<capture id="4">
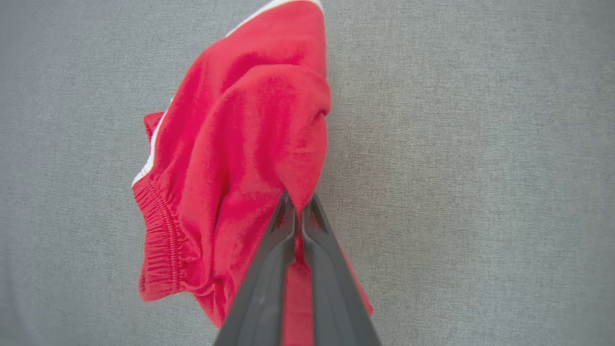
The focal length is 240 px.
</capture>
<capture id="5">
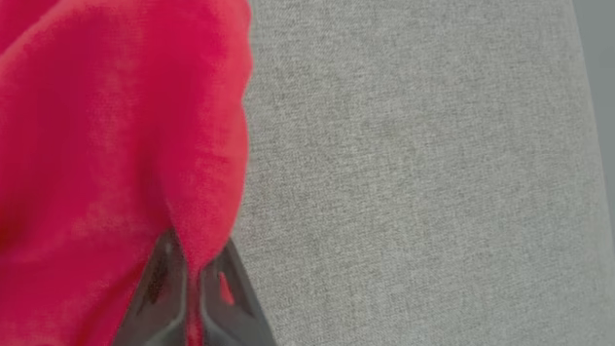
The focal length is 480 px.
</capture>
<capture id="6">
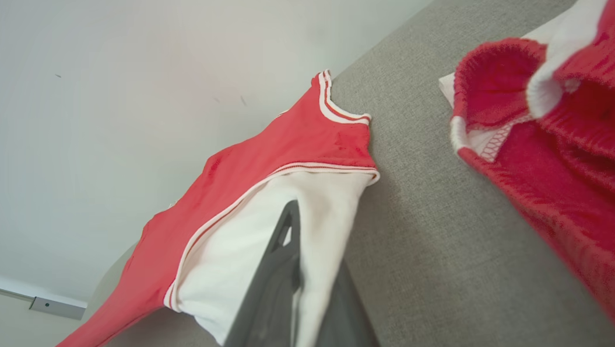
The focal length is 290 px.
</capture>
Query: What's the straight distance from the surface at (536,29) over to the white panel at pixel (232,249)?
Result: 201mm
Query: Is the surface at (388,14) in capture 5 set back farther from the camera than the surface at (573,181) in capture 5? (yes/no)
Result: No
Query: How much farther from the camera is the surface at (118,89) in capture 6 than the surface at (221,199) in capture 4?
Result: 352mm
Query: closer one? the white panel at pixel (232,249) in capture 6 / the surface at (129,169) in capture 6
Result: The white panel at pixel (232,249) in capture 6
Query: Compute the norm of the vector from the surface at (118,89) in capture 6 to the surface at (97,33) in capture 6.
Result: 89mm
